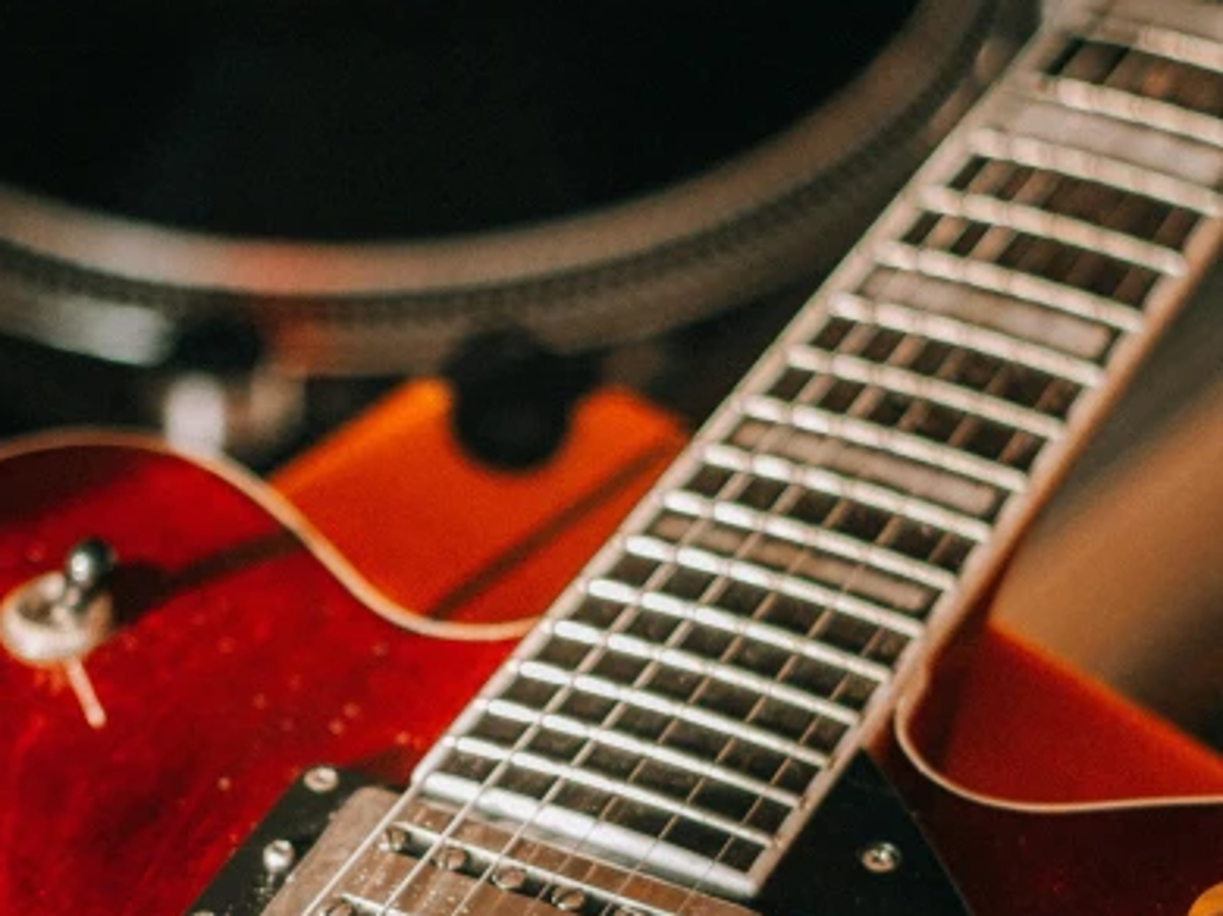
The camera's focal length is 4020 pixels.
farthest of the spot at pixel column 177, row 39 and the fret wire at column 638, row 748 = the spot at pixel column 177, row 39
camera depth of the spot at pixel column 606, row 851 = 61.7 cm
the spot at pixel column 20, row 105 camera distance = 88.7 cm
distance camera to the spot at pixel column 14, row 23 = 90.5 cm
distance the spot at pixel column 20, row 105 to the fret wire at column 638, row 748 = 31.9 cm
